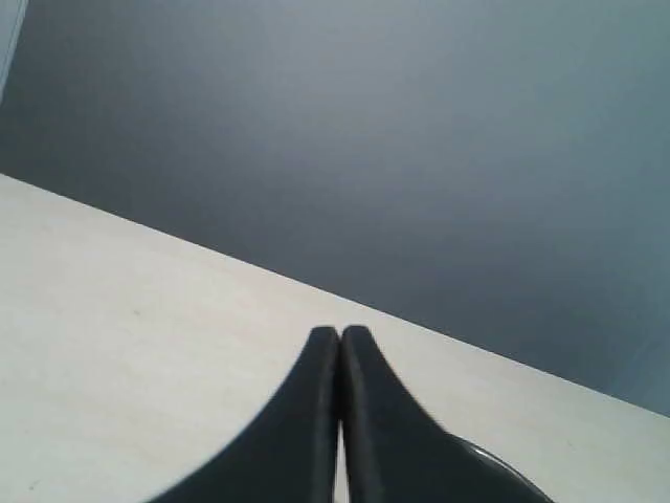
Q: At what distance from the camera does the point at <154, 484> appear? Answer in meters. Digits only.
A: 0.333
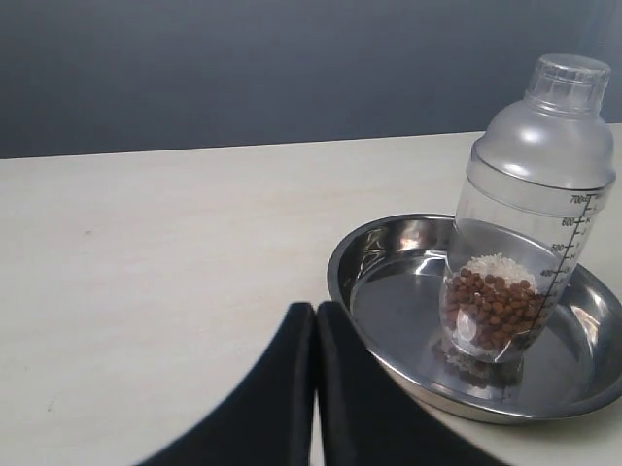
Q: At what distance from the camera does the point at <387, 398> appear? Answer in meters. Digits only.
A: 0.072
